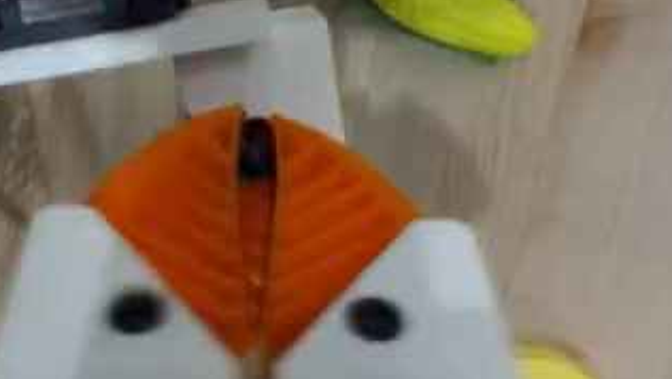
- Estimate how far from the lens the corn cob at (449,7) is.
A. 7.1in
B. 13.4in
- B
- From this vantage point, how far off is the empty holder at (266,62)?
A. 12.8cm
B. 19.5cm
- B
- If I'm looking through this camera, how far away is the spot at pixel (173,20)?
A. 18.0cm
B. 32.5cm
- A
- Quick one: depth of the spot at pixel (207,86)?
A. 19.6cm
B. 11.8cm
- A
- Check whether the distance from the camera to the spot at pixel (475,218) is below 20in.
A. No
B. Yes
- B
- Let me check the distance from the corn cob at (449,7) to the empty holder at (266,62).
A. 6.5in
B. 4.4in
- A
